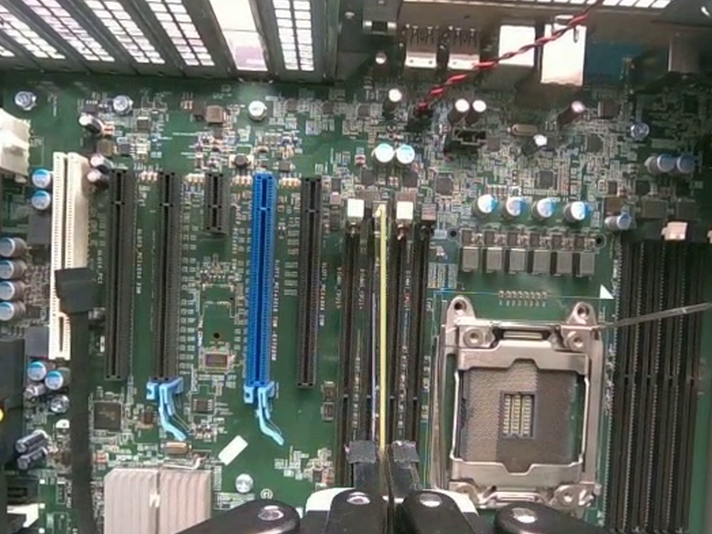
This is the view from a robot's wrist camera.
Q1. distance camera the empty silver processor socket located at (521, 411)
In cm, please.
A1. The empty silver processor socket located at (521, 411) is at a depth of 24.0 cm.

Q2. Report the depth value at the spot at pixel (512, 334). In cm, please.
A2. Looking through the camera, the spot at pixel (512, 334) is about 23.9 cm away.

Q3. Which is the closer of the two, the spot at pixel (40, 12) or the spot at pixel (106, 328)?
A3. Between the spot at pixel (106, 328) and the spot at pixel (40, 12), the nearer to the camera turns out to be the spot at pixel (40, 12).

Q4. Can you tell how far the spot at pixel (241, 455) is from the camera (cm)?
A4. The depth of the spot at pixel (241, 455) is 23.5 cm.

